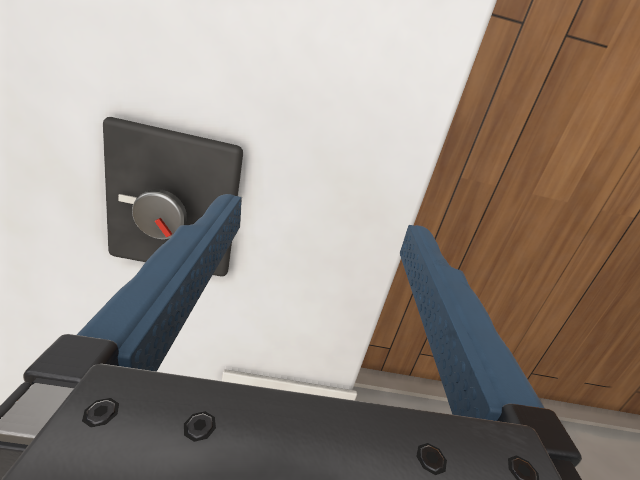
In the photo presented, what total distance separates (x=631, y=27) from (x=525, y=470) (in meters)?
1.371

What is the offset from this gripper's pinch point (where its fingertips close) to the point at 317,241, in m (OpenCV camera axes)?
(-0.005, 0.009, 0.237)

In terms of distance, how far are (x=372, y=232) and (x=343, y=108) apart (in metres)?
0.142

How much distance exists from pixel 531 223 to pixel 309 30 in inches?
45.96

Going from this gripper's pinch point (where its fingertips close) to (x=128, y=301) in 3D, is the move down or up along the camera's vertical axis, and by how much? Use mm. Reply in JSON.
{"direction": "down", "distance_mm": 23}

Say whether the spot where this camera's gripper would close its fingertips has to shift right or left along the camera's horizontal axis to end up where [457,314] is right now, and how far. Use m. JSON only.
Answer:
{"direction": "right", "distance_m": 0.042}

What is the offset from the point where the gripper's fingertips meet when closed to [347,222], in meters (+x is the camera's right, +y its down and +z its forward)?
(0.030, -0.013, 0.227)

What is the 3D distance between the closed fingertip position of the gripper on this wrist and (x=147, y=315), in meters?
0.097

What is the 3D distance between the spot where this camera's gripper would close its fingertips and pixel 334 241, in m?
0.238

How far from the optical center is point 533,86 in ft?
3.308

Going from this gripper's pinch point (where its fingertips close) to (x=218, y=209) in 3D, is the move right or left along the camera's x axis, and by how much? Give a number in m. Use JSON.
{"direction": "left", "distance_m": 0.045}

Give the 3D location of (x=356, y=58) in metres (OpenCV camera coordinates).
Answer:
(0.035, -0.172, 0.323)

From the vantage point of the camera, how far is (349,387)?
1.667ft

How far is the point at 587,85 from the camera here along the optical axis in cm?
100.7

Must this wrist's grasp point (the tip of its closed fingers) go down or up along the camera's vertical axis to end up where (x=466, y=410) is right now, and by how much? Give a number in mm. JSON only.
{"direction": "down", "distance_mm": 51}

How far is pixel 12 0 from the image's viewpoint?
30.4cm

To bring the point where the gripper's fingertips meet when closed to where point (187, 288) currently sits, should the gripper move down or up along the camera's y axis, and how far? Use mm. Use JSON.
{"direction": "down", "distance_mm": 22}

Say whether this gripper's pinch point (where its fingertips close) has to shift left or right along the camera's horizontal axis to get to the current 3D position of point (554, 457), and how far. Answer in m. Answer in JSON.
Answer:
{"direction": "right", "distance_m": 0.046}

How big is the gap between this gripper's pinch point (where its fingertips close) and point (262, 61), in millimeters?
233

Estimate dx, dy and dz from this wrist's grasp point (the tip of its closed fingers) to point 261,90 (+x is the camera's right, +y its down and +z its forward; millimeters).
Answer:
(-59, -140, 167)
